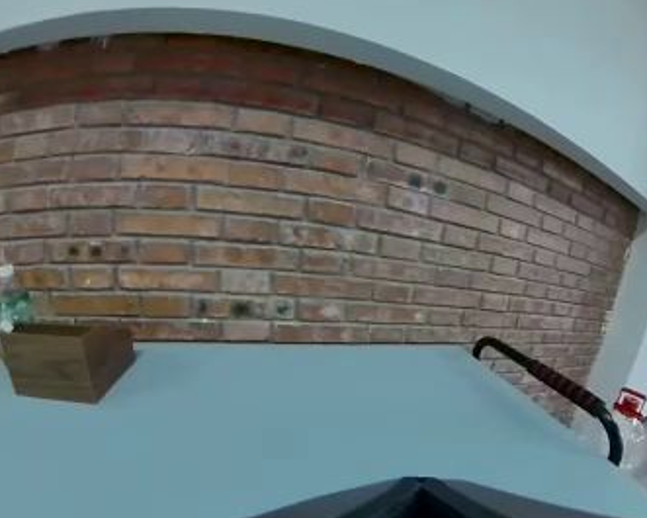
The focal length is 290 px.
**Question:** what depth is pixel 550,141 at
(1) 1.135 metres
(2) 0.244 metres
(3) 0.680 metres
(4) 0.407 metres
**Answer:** (3) 0.680 metres

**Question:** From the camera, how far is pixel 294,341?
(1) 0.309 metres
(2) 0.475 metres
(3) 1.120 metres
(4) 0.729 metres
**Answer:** (4) 0.729 metres

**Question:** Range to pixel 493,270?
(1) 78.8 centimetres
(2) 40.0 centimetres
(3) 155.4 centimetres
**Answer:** (1) 78.8 centimetres

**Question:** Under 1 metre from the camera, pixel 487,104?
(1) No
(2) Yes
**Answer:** (2) Yes

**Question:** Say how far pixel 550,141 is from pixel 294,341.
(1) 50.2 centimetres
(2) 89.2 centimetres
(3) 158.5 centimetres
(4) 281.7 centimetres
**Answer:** (2) 89.2 centimetres

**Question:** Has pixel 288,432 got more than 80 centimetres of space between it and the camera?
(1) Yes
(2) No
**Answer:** (2) No

